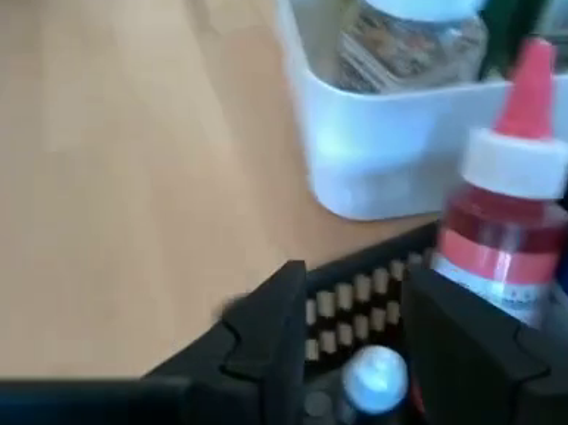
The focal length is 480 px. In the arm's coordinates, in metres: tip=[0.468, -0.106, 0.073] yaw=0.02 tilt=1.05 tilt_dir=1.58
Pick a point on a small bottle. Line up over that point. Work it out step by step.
Small bottle: at (371, 378)
Where the gripper would land: (346, 368)
Error right in the picture ≈ 0.007 m
Error up in the picture ≈ -0.005 m
Picture right, in the arm's axes = (cos(yaw), sin(yaw)) = (cos(0.02), sin(0.02)) = (1.000, 0.020)
Picture up, in the arm's axes = (-sin(yaw), cos(yaw)) = (-0.020, 1.000)
Move = error right × picture right + error up × picture up = 0.007 × (1.000, 0.020) + (-0.005) × (-0.020, 1.000) = (0.007, -0.005) m
New position = tip + move = (0.468, -0.106) + (0.007, -0.005) = (0.475, -0.111) m
Distance to move = √(0.007² + (-0.005)²) = 0.009 m
Lined up before moving (within 0.02 m)? 0.009 < 0.02, so yes
